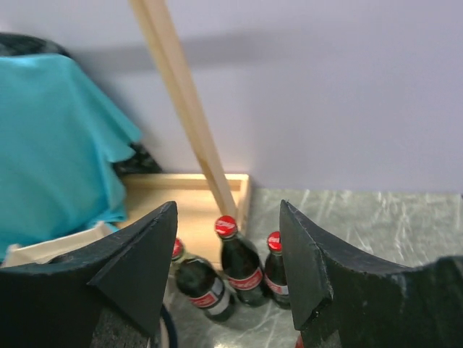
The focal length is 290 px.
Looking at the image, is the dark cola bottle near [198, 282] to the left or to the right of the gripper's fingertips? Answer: Left
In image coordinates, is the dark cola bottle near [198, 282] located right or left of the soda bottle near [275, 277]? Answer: Left
